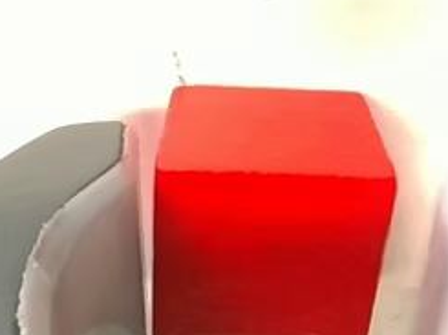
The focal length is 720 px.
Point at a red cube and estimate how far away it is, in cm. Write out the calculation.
Position in the image: (275, 178)
Edges: (154, 218), (388, 228)
Span in the image = sqrt((388 - 154)^2 + (228 - 218)^2) = 234 px
True span ≈ 4.0 cm
Depth = focal length * true span / span in the image = 720 * 4.0 / 234 = 12.3 cm
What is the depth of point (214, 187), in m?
0.119
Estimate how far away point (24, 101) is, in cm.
16.2
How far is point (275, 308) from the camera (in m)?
0.128
